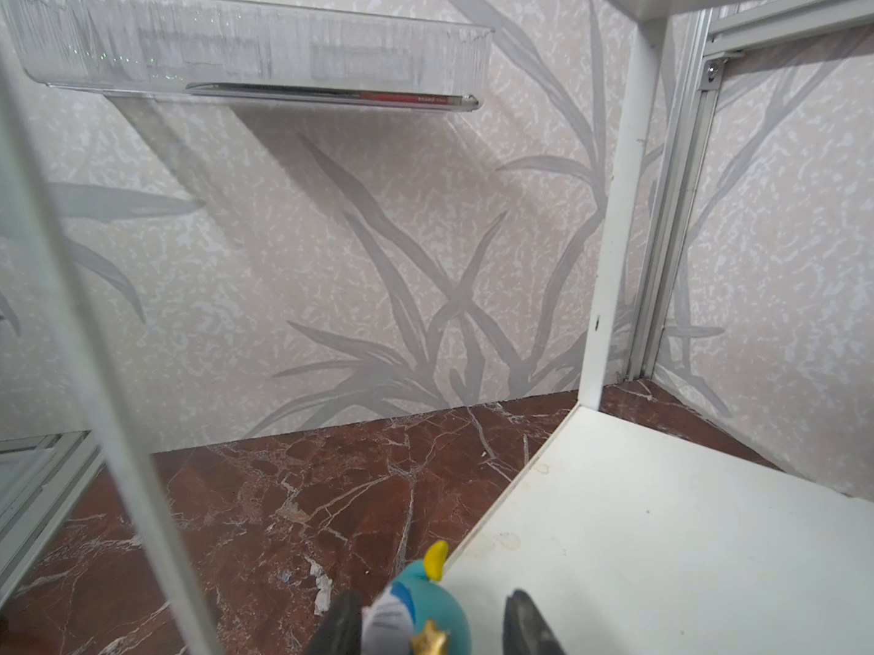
Expressed in the hand's own frame, the displacement to the blue cartoon figurine is 0.2 cm to the left, 0.4 cm down and 0.3 cm back.
